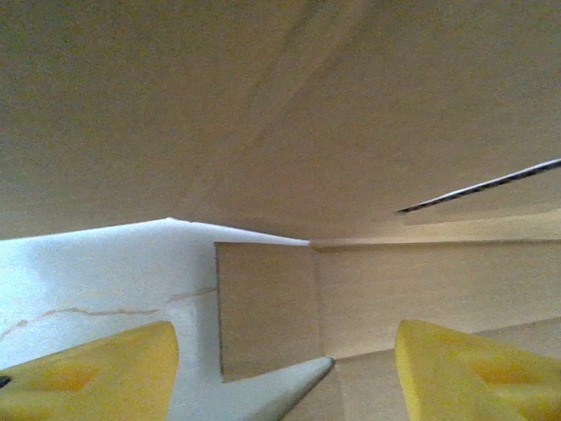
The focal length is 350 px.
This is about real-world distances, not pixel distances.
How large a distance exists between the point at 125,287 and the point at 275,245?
55 millimetres

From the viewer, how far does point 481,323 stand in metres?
0.17

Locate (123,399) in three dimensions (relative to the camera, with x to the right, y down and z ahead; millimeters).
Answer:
(-30, 36, 66)

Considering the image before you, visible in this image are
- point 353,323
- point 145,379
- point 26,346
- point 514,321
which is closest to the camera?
point 145,379

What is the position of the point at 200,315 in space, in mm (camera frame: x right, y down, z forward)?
(-29, 38, 125)

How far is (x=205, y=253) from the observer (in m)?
0.13

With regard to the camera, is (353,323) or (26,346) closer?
(26,346)

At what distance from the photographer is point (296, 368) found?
0.13 metres

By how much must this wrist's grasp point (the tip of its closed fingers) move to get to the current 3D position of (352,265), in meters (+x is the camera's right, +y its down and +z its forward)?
(0.031, -0.010, 0.062)

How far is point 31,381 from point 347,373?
11.1cm

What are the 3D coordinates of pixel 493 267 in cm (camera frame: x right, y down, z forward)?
(11.9, 3.2, 19.1)

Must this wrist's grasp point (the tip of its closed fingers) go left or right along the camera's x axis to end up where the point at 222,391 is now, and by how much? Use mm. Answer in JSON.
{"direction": "left", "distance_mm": 22}

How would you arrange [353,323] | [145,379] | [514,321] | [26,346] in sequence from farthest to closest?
[514,321]
[353,323]
[26,346]
[145,379]

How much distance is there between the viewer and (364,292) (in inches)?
6.05

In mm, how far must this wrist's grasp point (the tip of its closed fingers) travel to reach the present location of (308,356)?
46

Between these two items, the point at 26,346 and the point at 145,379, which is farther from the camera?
the point at 26,346

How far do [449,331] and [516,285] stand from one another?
0.15m

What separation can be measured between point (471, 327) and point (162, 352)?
0.15 metres

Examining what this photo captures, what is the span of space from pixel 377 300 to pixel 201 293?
0.08m

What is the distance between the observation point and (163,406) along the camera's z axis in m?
0.09

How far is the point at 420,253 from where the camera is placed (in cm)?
17.3

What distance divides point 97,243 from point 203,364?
5.6 cm

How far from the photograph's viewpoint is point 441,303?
6.64 inches

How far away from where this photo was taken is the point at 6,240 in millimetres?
110

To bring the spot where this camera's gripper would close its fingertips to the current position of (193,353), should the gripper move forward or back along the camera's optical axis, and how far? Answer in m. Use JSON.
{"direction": "forward", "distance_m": 0.027}

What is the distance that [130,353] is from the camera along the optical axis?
0.07m

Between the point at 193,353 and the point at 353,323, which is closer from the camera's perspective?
the point at 193,353
